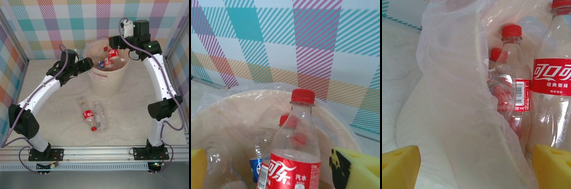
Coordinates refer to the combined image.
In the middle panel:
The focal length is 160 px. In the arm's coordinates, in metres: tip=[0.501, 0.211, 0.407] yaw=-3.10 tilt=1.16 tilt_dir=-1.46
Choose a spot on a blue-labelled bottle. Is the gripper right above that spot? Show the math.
Blue-labelled bottle: at (256, 169)
Going straight down, the gripper lands at: (282, 188)
Gap right in the image ≈ -0.055 m
Gap up in the image ≈ 0.051 m
Image right, in the arm's axes = (cos(yaw), sin(yaw)) = (cos(-3.10), sin(-3.10)) = (-0.999, -0.042)
Image up, in the arm's axes = (-sin(yaw), cos(yaw)) = (0.042, -0.999)
Move = gap right × image right + gap up × image up = -0.055 × (-0.999, -0.042) + 0.051 × (0.042, -0.999) = (0.057, -0.049) m
Target = tip + move = (0.501, 0.211) + (0.057, -0.049) = (0.558, 0.162) m
Distance to move = √(0.057² + (-0.049)²) = 0.075 m
Lined up (within 0.02 m)? 0.075 ≥ 0.02, so no
